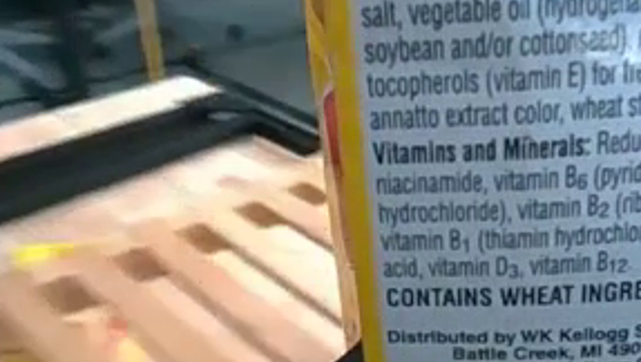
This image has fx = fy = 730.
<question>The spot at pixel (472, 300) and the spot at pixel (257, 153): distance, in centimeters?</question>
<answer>about 68.6 centimeters</answer>
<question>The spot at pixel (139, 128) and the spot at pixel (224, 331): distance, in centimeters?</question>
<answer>about 53.8 centimeters</answer>
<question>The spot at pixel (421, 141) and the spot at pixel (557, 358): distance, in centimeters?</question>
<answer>about 2.7 centimeters</answer>
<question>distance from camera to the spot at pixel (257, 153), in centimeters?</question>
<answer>about 75.0 centimeters</answer>
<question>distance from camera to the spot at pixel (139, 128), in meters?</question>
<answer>about 0.762 meters</answer>
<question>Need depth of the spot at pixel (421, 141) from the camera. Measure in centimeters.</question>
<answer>about 6.4 centimeters</answer>
